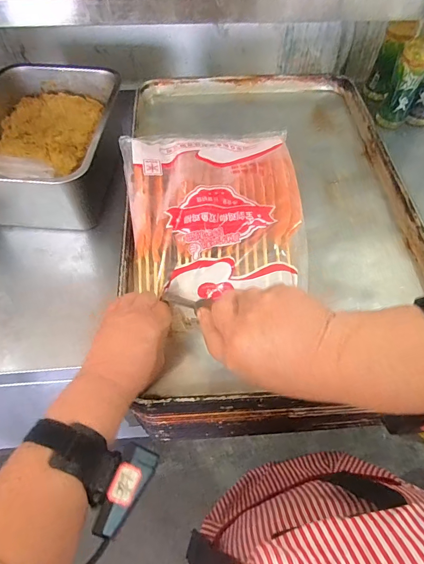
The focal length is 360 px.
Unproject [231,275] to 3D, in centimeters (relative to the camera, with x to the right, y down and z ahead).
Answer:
(2.4, -0.8, 44.0)

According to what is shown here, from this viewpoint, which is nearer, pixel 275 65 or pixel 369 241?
pixel 369 241

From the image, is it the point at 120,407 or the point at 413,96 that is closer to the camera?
the point at 120,407

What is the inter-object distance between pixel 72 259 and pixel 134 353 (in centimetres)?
39.2

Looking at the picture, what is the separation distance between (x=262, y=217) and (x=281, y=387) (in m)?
0.278

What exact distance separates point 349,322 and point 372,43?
107.1 cm

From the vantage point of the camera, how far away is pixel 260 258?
0.468 metres

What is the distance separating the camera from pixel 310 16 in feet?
2.148

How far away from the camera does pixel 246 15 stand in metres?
0.647

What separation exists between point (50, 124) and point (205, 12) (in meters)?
0.394

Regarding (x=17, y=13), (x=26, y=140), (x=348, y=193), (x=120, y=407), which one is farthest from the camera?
(x=26, y=140)

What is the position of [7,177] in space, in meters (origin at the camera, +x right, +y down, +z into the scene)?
(-0.328, -0.168, 0.584)

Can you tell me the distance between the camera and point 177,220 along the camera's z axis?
0.464 meters

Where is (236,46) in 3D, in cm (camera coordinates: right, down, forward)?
(6.5, -62.5, 96.6)

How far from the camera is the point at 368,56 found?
1010 mm

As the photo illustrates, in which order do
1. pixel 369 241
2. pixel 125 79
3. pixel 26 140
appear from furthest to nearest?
pixel 125 79
pixel 26 140
pixel 369 241

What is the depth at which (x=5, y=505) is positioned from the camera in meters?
0.249

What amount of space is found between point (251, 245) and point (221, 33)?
75.0 centimetres

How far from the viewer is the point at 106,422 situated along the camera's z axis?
0.306m

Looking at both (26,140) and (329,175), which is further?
(26,140)

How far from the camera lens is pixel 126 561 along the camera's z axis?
1.085 m

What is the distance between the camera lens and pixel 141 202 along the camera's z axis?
478 mm

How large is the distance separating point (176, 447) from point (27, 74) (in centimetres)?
115.1
